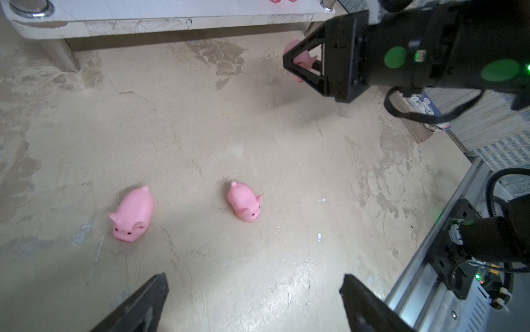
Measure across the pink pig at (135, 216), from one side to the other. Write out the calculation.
Actual size: about 3.3 cm
Edge pixels: (121, 202), (147, 228)
Apparent size = sqrt((147 - 121)^2 + (228 - 202)^2) = 37 px
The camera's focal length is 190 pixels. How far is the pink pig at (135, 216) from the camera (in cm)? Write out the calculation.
Distance from the camera = focal length * actual size / apparent size = 190 * 3.3 / 37 = 16.9 cm
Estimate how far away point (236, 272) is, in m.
0.205
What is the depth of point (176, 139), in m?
0.243
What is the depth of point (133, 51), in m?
0.273
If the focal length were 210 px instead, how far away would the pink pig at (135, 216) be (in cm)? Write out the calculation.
Distance from the camera = focal length * actual size / apparent size = 210 * 3.3 / 37 = 18.7 cm
